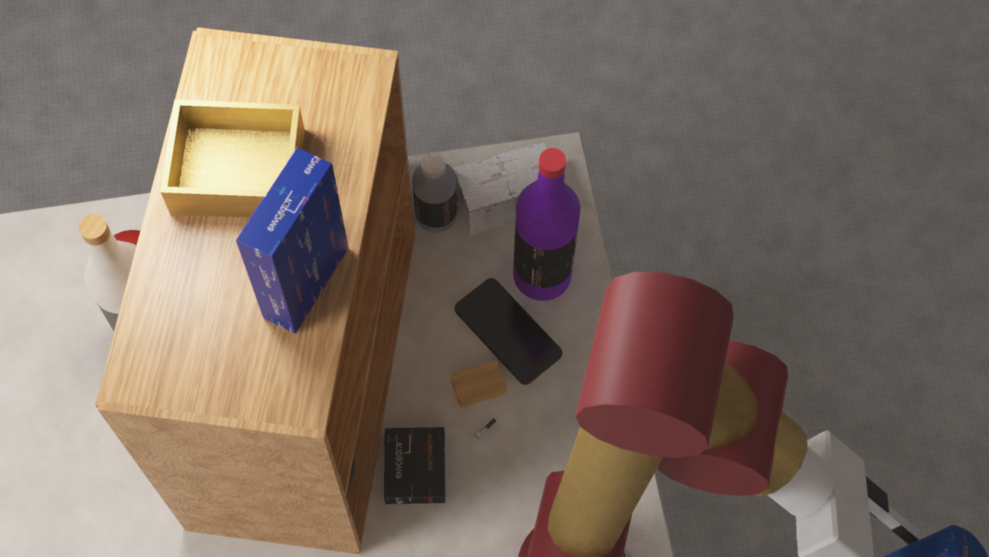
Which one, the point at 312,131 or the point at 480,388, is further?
the point at 480,388

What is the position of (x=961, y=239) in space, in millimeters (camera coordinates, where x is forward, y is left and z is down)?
(2813, -912, -76)

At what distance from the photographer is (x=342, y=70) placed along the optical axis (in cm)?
148.5

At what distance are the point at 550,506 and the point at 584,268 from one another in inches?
17.21

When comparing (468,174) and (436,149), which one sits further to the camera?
(436,149)

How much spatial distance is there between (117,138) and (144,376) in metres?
1.651

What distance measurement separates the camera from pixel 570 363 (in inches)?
71.52

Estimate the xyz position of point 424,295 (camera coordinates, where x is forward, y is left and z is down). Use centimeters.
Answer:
(185.4, 9.0, 2.2)

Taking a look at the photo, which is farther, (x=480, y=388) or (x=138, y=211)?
(x=138, y=211)

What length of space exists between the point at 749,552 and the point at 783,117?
2.961 ft

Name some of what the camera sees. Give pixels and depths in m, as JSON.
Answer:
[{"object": "block", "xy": [478, 384], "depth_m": 1.781}, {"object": "tray", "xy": [226, 155], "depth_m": 1.439}]

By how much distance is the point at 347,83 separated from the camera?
147.9 cm

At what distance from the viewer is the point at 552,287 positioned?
1818 mm

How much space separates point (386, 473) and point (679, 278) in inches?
30.08

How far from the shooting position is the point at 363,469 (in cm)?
174.8

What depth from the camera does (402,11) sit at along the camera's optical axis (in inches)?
119.13

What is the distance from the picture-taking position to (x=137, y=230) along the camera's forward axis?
1.821m

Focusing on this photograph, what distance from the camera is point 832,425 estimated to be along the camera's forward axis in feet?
8.700
